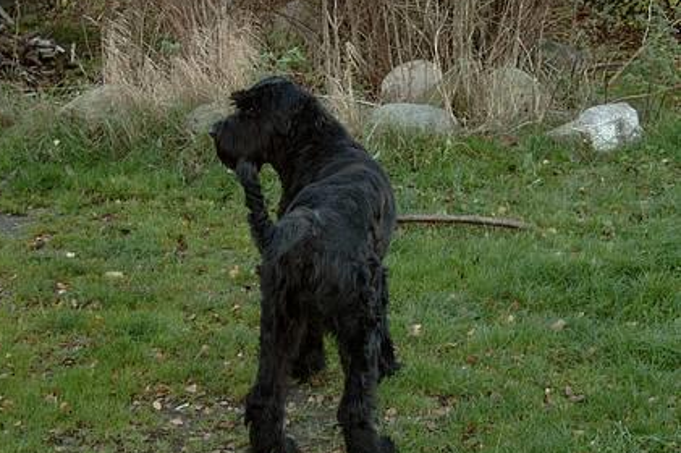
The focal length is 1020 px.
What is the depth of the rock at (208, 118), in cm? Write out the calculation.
Edge pixels: (192, 132), (227, 102)
Real size: about 40.1 cm
Apparent size = sqrt((227 - 192)^2 + (132 - 102)^2) = 46 px
Depth = focal length * real size / apparent size = 1020 * 40.1 / 46 = 889.2 cm
